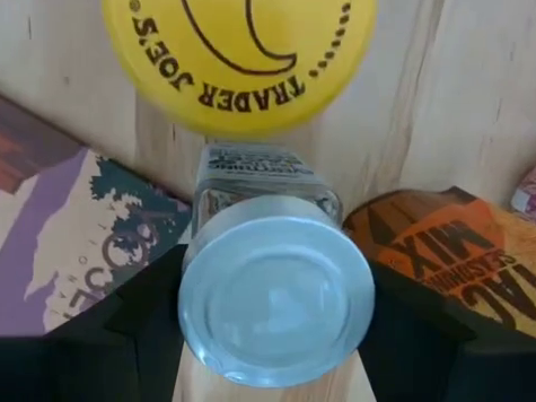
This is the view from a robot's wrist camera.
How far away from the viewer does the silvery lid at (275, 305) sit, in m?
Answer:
About 0.079 metres.
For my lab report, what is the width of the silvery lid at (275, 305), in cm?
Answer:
About 4.2 centimetres.
